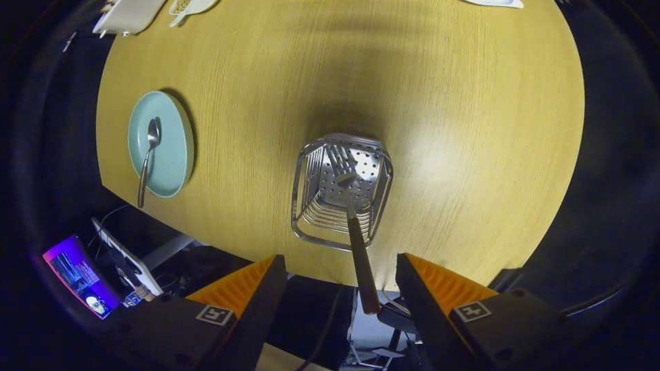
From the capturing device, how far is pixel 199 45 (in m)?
0.246

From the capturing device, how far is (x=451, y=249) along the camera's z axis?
0.925ft

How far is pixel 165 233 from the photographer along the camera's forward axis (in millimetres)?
894

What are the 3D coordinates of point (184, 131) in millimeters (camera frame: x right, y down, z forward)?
(-224, -91, 283)

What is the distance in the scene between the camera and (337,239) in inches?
12.49

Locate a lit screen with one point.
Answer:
[79, 274]

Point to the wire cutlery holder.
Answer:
[340, 190]

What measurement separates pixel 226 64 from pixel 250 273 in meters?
0.305

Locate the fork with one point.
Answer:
[357,226]

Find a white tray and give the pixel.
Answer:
[138, 1]

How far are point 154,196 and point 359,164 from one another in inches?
17.54

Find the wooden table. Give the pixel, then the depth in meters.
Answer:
[447,123], 0.223 meters

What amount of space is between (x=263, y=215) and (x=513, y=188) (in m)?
0.362

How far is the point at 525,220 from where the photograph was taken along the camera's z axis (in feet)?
0.775

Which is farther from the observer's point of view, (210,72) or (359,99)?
(210,72)

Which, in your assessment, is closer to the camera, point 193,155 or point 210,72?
point 210,72

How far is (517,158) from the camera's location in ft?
0.696

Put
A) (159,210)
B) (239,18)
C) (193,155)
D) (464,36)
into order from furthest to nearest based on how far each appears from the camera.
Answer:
(159,210) > (193,155) > (239,18) > (464,36)

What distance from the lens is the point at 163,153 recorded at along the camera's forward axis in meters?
0.326

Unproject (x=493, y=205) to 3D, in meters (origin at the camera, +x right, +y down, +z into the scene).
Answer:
(0.218, 0.034, 0.243)

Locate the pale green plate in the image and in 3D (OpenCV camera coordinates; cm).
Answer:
[172, 158], at (-27.8, -5.0, 32.3)

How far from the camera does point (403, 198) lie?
26.9 cm

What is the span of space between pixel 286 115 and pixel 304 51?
98mm
